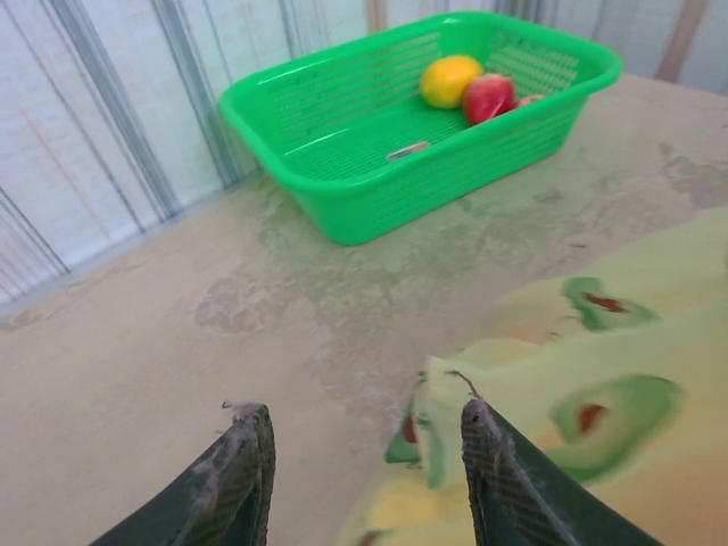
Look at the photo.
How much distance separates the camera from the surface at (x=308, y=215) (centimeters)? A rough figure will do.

About 42 cm

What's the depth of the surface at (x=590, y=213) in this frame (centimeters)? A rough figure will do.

About 43 cm

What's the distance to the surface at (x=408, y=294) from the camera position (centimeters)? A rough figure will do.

About 38 cm

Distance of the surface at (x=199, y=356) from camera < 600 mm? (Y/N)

Y

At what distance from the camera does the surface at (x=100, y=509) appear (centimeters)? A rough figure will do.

About 28 cm

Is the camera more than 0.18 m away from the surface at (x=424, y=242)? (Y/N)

Y

